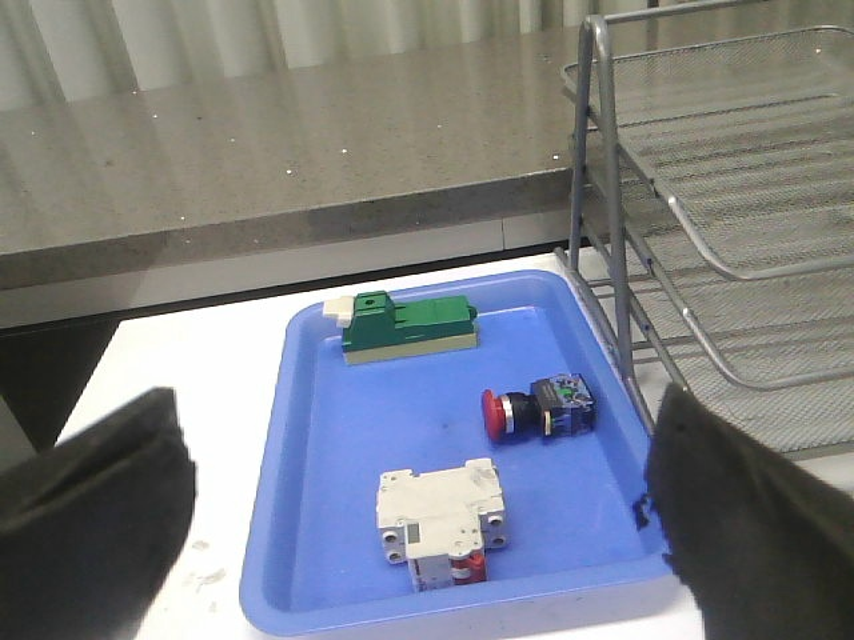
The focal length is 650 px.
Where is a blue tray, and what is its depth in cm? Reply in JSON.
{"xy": [348, 426], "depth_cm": 51.6}
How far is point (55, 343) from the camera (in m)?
0.72
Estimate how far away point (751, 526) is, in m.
0.08
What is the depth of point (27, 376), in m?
0.74
